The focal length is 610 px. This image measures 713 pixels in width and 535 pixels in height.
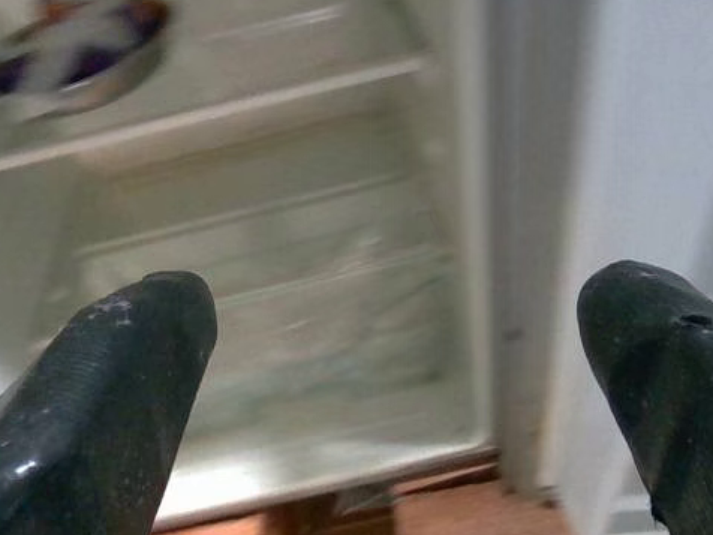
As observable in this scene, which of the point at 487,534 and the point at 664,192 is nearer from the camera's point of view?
the point at 664,192

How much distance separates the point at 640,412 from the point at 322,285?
47.5 centimetres

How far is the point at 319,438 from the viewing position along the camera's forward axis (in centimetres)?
68.5

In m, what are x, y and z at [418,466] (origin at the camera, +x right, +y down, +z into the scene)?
(0.067, 0.216, 0.662)

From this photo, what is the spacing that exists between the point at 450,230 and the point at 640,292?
1.344 ft

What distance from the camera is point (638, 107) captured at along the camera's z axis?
226 millimetres

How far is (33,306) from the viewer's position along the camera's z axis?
554 millimetres

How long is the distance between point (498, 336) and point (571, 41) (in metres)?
0.248

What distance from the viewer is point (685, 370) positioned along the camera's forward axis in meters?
0.072

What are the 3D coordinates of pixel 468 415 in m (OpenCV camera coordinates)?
(0.121, 0.161, 0.664)

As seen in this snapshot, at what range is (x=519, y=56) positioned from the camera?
10.86 inches

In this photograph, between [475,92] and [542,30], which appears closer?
[542,30]

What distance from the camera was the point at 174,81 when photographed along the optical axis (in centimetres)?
43.7

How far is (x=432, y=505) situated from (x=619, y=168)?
50.9cm

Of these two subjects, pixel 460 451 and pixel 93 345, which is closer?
pixel 93 345

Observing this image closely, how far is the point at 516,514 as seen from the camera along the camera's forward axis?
642 mm

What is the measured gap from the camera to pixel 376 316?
600 millimetres
